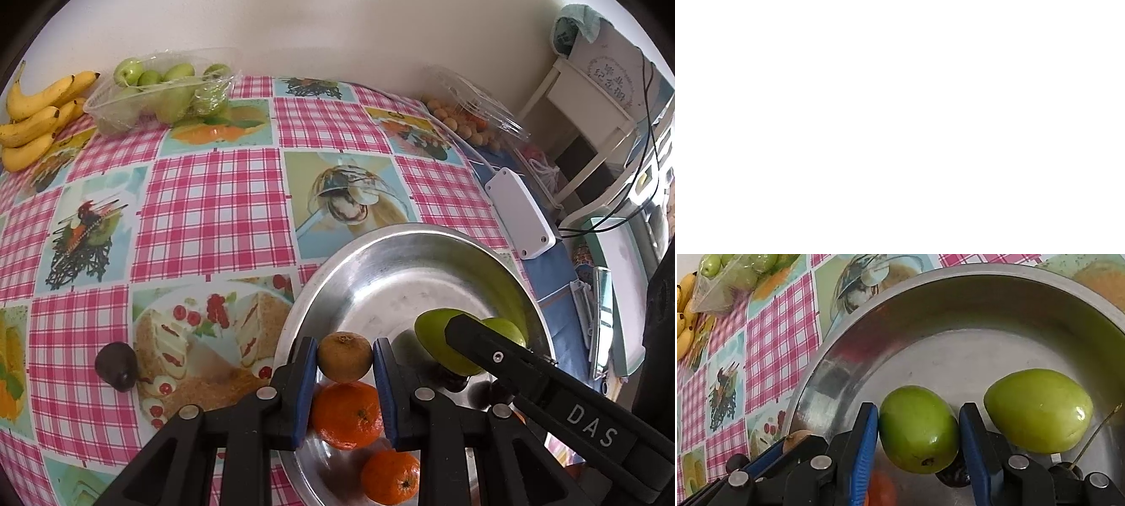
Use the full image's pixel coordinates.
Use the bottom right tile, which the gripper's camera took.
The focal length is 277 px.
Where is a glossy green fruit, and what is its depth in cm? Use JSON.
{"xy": [917, 429], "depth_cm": 11.1}
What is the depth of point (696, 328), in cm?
44.0
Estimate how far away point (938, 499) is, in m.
0.141
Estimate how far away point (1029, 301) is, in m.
0.140
